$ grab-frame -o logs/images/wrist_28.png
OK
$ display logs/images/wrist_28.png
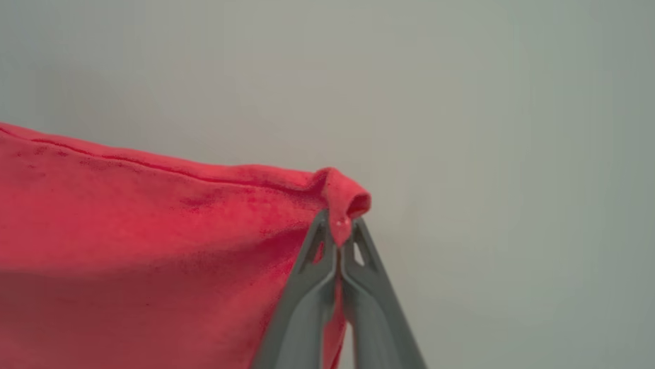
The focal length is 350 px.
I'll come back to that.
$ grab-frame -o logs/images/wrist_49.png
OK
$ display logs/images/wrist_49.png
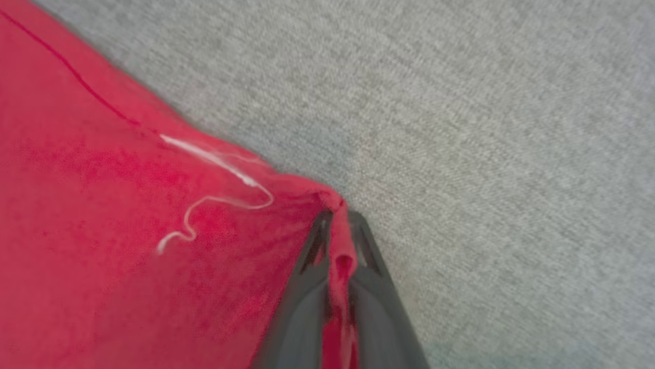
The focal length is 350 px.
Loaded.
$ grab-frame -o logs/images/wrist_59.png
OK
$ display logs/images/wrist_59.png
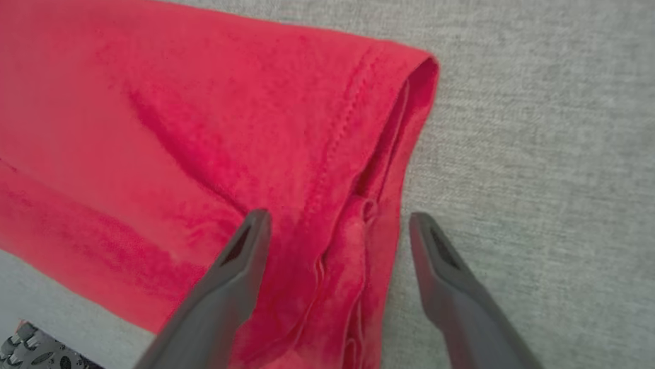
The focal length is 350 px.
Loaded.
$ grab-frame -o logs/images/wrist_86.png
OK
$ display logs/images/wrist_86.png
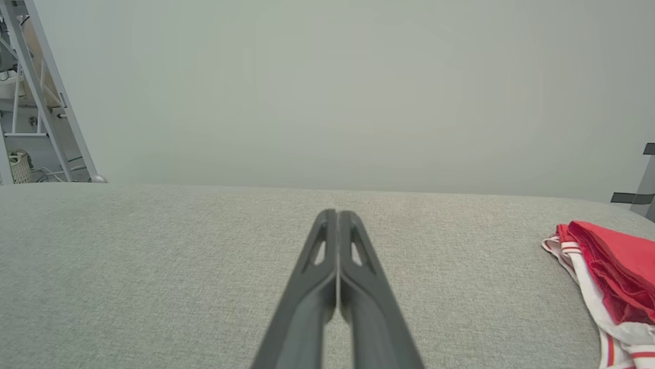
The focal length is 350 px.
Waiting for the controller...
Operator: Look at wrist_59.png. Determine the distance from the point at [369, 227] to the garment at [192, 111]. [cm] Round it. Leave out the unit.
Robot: 8
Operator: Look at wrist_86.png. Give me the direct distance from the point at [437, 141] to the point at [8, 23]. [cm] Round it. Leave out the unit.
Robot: 162
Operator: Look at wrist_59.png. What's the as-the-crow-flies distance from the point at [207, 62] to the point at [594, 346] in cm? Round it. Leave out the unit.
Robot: 16
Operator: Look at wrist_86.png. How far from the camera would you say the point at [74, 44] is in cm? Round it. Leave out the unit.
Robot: 73
